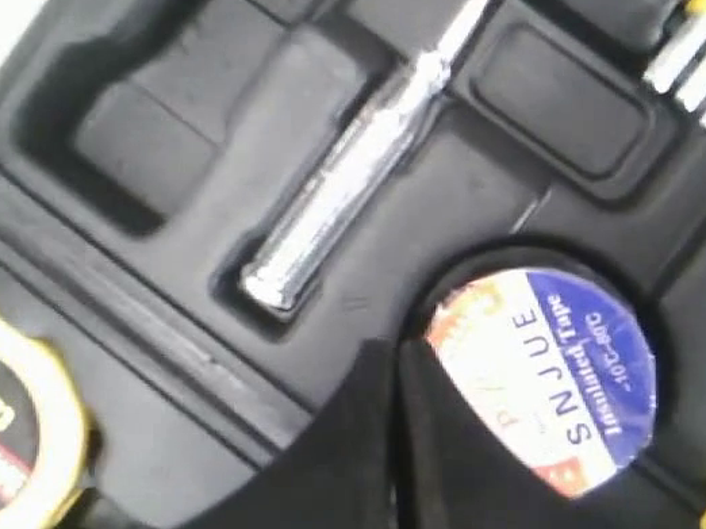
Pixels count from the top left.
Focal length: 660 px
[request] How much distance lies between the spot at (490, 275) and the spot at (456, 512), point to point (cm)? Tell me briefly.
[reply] About 8.6 cm apart.
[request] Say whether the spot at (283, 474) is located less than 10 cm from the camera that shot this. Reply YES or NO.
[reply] YES
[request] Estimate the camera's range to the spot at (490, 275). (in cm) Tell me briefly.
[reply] Somewhere near 14.7 cm.
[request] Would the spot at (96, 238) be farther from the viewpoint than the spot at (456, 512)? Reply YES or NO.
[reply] YES
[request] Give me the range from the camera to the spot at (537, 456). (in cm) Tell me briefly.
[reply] Approximately 14.6 cm.
